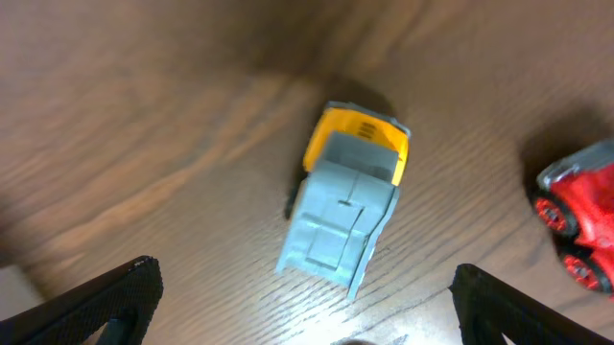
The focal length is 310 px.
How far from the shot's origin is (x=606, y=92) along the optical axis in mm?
209

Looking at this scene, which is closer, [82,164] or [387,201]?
[387,201]

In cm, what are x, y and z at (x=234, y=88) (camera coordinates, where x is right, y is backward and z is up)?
(-5.2, -23.2, 6.2)

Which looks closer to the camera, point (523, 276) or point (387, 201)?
point (387, 201)

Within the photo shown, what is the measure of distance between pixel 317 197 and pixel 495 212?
0.146 metres

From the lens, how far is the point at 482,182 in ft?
0.721

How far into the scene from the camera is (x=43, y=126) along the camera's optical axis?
0.814 ft

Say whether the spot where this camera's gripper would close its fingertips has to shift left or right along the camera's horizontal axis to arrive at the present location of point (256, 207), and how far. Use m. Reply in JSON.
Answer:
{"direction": "left", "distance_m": 0.036}

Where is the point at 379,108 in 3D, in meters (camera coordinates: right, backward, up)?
(0.054, -0.223, 0.045)

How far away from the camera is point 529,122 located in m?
0.214

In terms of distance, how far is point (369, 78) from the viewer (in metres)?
0.223

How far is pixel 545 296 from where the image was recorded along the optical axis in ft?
0.725

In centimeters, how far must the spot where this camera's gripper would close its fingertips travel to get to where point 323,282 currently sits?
15.0

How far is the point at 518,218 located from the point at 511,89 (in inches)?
3.56

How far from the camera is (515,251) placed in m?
0.221

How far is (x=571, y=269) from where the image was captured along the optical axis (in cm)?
21.1

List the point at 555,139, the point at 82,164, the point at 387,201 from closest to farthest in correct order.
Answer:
1. the point at 387,201
2. the point at 555,139
3. the point at 82,164

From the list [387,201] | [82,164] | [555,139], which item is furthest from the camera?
[82,164]

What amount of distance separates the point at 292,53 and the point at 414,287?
195mm

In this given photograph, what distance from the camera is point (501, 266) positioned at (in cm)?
22.2

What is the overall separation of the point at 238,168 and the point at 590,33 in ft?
0.852

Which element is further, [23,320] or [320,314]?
[320,314]

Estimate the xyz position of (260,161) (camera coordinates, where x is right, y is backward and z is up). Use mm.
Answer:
(-33, -234, 7)

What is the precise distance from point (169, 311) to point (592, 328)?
0.314m

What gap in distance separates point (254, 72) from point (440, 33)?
0.135 m

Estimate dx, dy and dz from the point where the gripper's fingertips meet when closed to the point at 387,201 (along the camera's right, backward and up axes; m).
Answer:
(0.040, -0.056, 0.020)

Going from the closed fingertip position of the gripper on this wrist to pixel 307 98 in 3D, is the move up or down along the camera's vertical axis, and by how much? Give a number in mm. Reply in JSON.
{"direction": "up", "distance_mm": 88}
